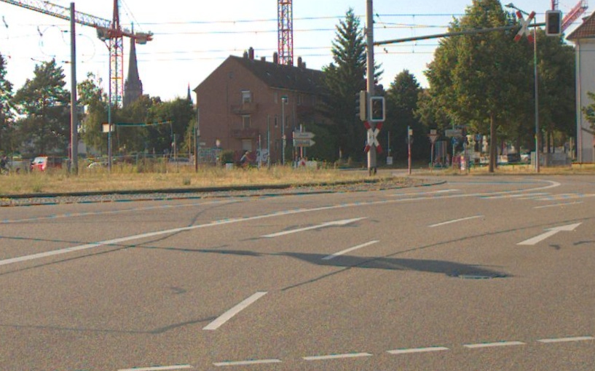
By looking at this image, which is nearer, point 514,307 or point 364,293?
point 514,307

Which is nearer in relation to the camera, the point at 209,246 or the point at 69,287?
the point at 69,287

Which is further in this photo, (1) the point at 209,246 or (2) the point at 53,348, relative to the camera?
(1) the point at 209,246

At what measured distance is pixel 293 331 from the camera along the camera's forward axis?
1000cm

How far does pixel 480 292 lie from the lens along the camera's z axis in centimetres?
1255

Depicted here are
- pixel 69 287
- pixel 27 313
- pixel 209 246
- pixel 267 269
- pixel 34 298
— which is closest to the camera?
pixel 27 313

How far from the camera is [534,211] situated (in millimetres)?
25519

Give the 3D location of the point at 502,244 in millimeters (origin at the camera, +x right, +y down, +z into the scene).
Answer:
(3176, 857, 18364)

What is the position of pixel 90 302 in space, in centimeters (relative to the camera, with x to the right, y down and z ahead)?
(-207, 112, 1175)

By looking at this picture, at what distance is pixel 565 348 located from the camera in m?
9.24

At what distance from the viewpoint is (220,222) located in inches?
921

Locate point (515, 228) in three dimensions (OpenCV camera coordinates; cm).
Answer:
(389, 73, 2112)

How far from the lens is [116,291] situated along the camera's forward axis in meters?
12.7

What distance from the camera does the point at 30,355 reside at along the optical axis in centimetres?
874

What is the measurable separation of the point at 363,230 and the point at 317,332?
36.9 ft

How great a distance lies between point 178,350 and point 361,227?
1273cm

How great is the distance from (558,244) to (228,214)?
365 inches

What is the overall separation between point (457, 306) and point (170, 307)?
2808mm

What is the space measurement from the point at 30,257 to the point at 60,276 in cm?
239

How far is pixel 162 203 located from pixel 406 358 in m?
21.2

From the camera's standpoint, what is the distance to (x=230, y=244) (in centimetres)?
1834

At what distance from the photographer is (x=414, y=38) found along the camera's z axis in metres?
48.4

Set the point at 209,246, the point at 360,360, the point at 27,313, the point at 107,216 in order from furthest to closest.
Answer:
the point at 107,216 → the point at 209,246 → the point at 27,313 → the point at 360,360
